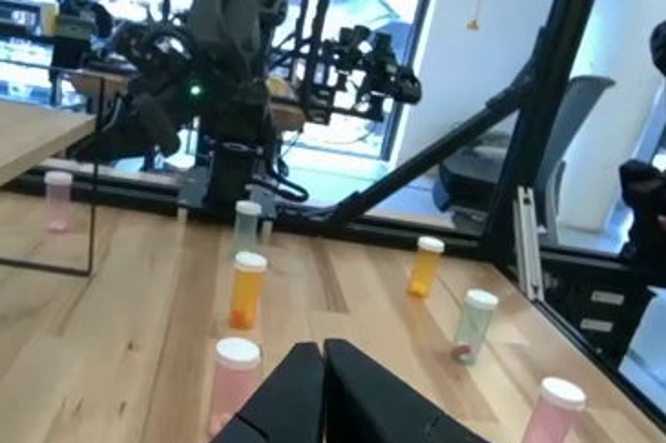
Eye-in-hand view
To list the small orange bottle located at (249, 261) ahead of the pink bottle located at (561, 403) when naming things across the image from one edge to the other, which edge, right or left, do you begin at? left
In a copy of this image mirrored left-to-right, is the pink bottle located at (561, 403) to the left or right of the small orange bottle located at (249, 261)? left
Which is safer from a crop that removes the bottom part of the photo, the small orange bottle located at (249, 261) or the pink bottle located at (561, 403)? the small orange bottle
